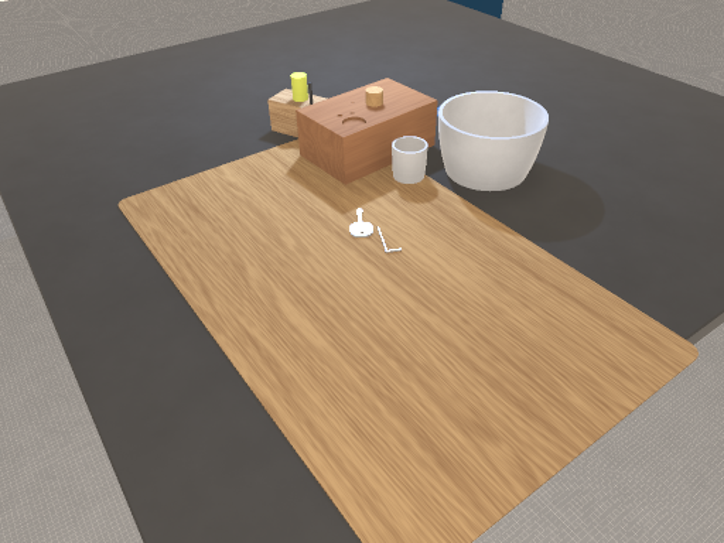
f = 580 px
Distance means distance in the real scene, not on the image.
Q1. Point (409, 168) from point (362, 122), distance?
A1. 90 mm

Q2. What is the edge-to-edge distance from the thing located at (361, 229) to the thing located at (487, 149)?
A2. 137 mm

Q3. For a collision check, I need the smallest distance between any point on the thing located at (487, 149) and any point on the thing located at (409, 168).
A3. 18 mm

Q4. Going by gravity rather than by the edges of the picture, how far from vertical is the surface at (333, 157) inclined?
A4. 0 deg

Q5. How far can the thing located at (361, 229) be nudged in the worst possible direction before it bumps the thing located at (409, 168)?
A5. 82 mm

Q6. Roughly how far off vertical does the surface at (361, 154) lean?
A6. 0 deg

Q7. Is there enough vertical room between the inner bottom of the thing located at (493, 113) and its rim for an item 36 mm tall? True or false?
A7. True

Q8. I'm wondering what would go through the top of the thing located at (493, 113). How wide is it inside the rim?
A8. 131 mm

